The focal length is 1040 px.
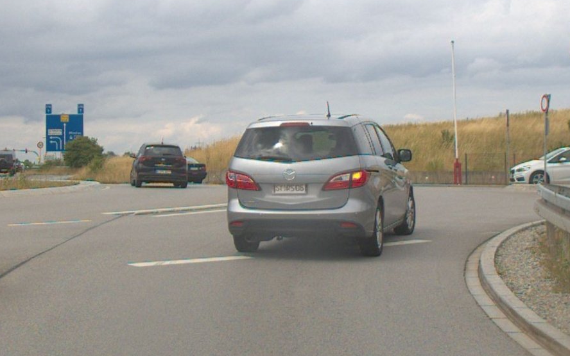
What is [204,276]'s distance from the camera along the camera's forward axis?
33.8ft

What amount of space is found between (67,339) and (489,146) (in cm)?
5056

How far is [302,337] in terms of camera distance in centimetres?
751

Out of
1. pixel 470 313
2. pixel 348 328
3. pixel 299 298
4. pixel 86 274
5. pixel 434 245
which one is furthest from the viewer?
pixel 434 245

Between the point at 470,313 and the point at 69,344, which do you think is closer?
the point at 69,344

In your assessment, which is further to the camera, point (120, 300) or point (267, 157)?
point (267, 157)

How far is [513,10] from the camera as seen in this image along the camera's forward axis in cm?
1114

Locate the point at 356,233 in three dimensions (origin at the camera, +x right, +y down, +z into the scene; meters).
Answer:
(0.76, 0.56, 11.31)

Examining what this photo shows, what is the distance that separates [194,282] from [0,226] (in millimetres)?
7180

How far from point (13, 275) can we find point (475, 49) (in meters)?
5.23

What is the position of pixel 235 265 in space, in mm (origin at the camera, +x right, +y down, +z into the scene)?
(-546, 908, 11293)

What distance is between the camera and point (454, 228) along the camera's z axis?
51.3ft

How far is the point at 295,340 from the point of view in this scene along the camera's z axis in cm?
745

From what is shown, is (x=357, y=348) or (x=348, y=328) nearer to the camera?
(x=357, y=348)

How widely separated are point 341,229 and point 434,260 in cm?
109

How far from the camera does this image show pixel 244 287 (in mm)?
9656

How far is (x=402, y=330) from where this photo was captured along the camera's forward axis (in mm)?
7868

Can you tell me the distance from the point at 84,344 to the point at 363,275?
405 cm

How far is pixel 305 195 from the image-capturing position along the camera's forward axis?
37.7 ft

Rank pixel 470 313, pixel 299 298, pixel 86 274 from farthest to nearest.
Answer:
pixel 86 274
pixel 299 298
pixel 470 313

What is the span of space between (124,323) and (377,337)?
1910 mm

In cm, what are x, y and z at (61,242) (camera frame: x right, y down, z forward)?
(-293, 81, 1348)

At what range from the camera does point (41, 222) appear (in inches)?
668
